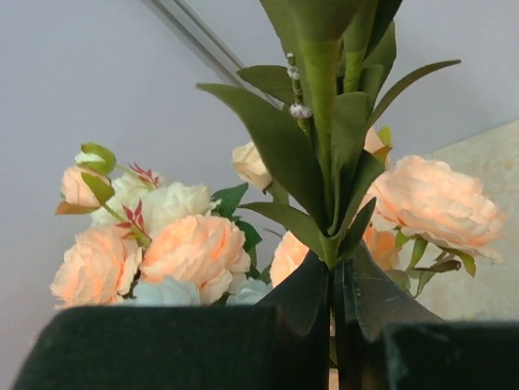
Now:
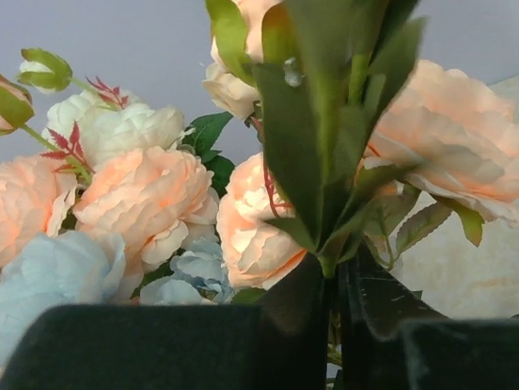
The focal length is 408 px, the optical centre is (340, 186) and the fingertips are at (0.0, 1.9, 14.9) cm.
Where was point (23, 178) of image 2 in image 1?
[102, 244]
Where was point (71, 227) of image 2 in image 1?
[140, 279]
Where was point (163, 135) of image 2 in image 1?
[200, 205]
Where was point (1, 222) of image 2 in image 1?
[89, 278]
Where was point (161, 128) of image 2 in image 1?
[198, 200]
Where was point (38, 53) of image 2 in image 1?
[92, 146]
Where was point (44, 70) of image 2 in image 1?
[98, 159]
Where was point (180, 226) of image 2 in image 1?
[226, 273]
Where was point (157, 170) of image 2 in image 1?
[205, 231]
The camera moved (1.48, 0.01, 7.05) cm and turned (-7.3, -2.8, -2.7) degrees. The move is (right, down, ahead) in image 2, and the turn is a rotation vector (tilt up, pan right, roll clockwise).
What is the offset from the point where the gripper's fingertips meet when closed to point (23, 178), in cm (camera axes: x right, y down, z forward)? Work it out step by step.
In image 1: (102, 244)
Lens distortion: small
Without the rotation = (102, 244) rotated by (7.3, 2.8, 2.7) degrees = (129, 180)
Disparity in x = 129 - 23 = 106 px
Pixels from centre = 129 - 340 = -211 px
Depth = (focal length * move right - pixels from centre * move ahead) / disparity = (408 * 1.48 - (-211) * 7.05) / 106 = (603.84 - (-1487.55)) / 106 = 2091.39 / 106 = 19.7 cm
Right of the camera ~ -15.5 cm
Down from the camera ~ -0.4 cm
From the fingertips = (right, down, depth) - fingertips = (-15.5, -0.4, 19.7) - (0.0, 1.9, 14.9) = (-15.5, -2.3, 4.8) cm
Between the fingers? no
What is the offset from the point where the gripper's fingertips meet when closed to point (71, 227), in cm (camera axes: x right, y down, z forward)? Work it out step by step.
In image 1: (140, 279)
Lens distortion: small
Without the rotation = (140, 279) rotated by (7.3, 2.8, 2.7) degrees = (165, 216)
Disparity in x = 165 - 71 = 94 px
Pixels from centre = 165 - 340 = -175 px
Depth = (focal length * move right - pixels from centre * move ahead) / disparity = (408 * 1.48 - (-175) * 7.05) / 94 = (603.84 - (-1233.75)) / 94 = 1837.59 / 94 = 19.5 cm
Right of the camera = (x - centre x) * depth / focal length = (71 - 340) * 19.5 / 408 = -12.9 cm
Down from the camera = (y - centre y) * depth / focal length = (227 - 186) * 19.5 / 408 = 2.0 cm
From the fingertips = (right, down, depth) - fingertips = (-12.9, 2.0, 19.5) - (0.0, 1.9, 14.9) = (-12.9, 0.1, 4.6) cm
Between the fingers? no
